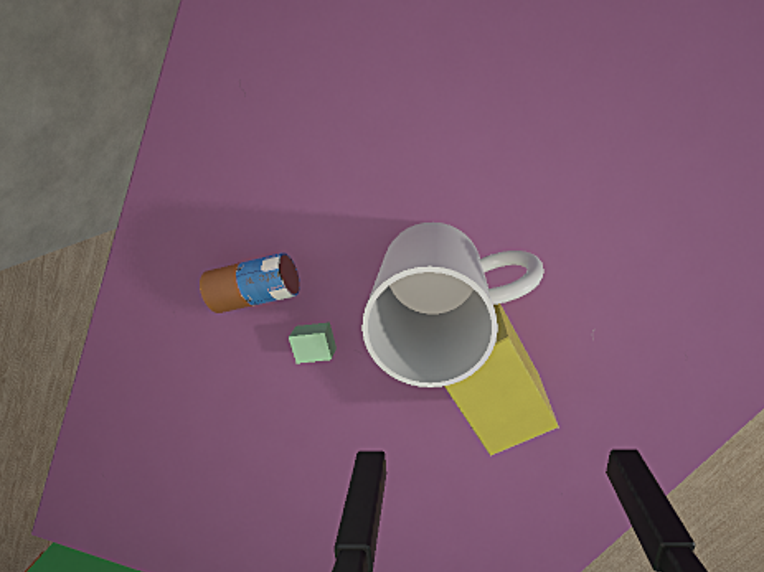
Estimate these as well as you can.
Q: How far must the fingertips go to be at the battery?
A: roughly 0.239 m
Q: How far must the fingertips go to be at the mug?
A: roughly 0.216 m
Q: How far must the fingertips go to be at the block at x=312, y=343?
A: roughly 0.238 m
Q: How far must the fingertips go to be at the point at x=551, y=531?
A: roughly 0.384 m
Q: How far must the fingertips go to be at the block at x=504, y=394?
A: roughly 0.163 m
Q: How far must the fingertips go to be at the point at x=482, y=168?
A: roughly 0.226 m
Q: Do you know how far the fingertips are from the point at x=436, y=154?
A: roughly 0.229 m
